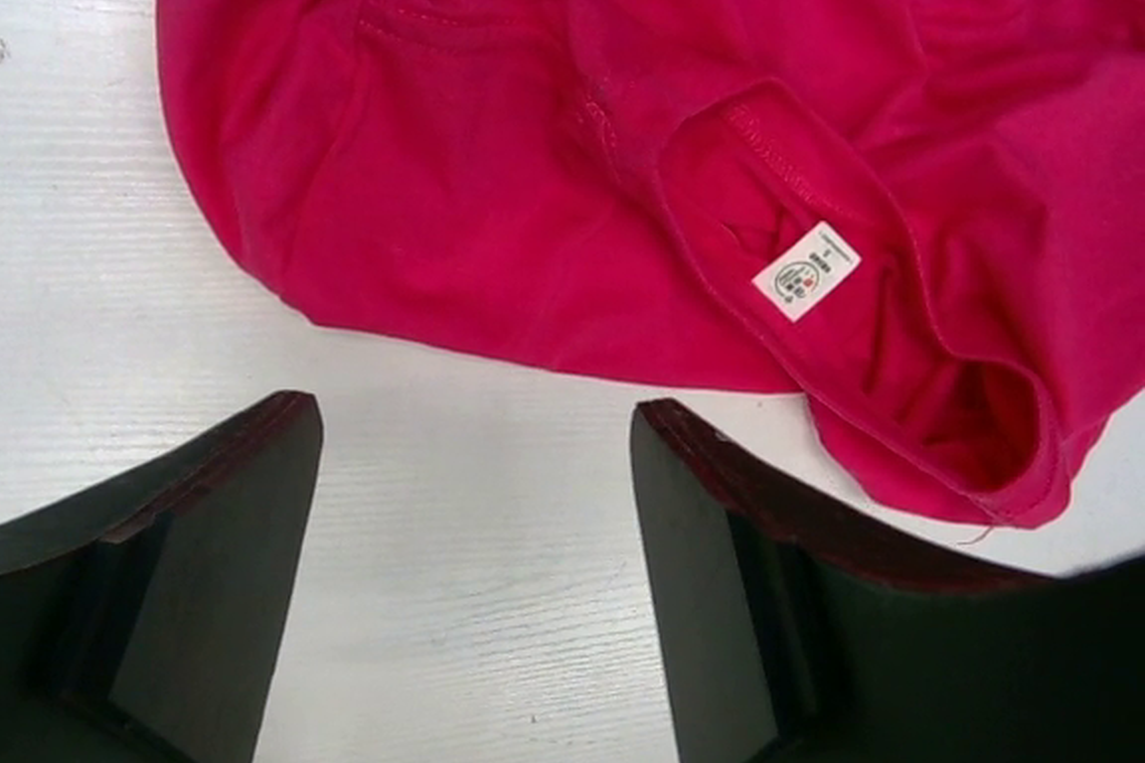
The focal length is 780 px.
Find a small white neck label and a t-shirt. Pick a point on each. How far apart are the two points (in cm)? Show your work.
Small white neck label: pixel (816, 265), depth ≈ 27.7 cm
T-shirt: pixel (768, 112), depth ≈ 25.7 cm
Offset in the image plane ≈ 5.5 cm
Depth offset = 27.7 − 25.7 = 2.0 cm
Straight-line distance = √(offset in the image plane² + depth offset²) = √(5.5² + 2.0²) = 5.9 cm
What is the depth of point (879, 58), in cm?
27.3
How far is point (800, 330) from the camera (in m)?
0.29
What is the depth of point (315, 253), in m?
0.22
